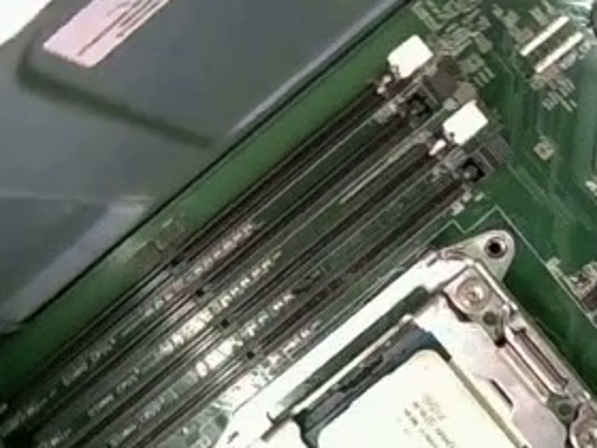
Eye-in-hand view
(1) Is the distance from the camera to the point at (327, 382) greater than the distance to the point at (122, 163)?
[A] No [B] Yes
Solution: [B] Yes
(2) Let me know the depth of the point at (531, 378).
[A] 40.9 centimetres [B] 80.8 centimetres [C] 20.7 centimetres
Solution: [C] 20.7 centimetres
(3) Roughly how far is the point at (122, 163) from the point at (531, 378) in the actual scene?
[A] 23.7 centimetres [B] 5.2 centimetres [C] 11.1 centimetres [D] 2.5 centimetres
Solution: [C] 11.1 centimetres
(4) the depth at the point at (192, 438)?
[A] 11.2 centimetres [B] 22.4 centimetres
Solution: [B] 22.4 centimetres
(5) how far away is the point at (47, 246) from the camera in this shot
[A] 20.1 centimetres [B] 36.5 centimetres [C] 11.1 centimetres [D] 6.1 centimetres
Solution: [A] 20.1 centimetres
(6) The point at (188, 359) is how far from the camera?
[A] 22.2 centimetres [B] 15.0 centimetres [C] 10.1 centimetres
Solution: [A] 22.2 centimetres
